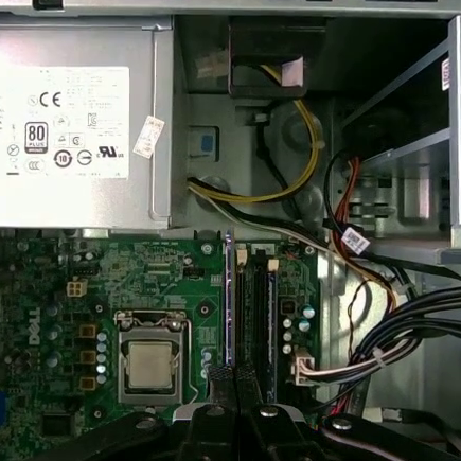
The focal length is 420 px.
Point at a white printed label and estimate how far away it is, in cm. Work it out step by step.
Position in the image: (352, 238)
Edge pixels: (344, 233), (365, 249)
Span in pixels = sqrt((365 - 344)^2 + (249 - 233)^2) = 26 px
Actual span: about 1.4 cm
Depth = focal length * actual span / span in pixels = 420 * 1.4 / 26 = 22.6 cm
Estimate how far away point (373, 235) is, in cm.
30.3
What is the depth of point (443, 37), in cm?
17.4
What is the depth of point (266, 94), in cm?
16.2
